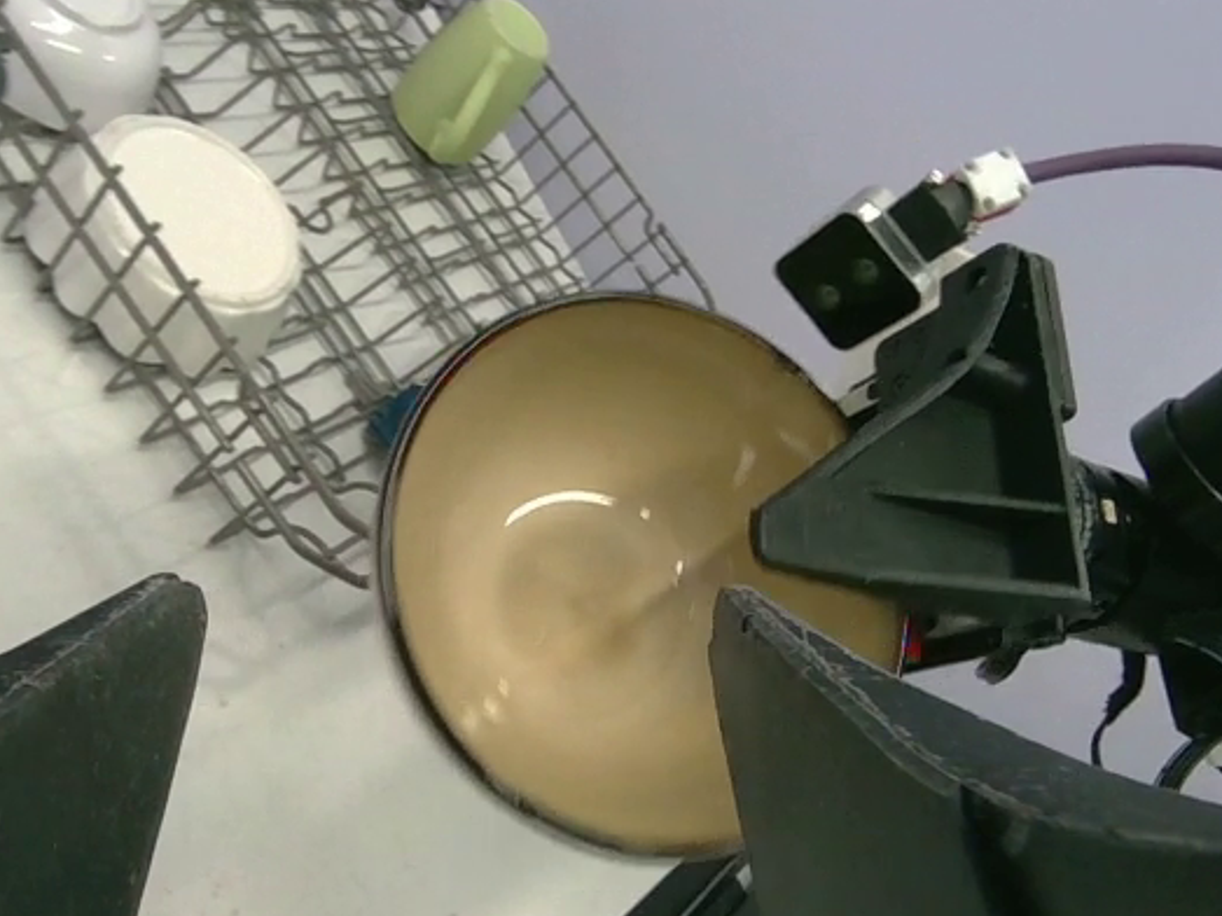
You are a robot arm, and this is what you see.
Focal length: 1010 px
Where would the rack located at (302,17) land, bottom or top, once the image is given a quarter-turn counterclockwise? bottom
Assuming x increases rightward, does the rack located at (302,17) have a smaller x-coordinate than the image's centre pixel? yes
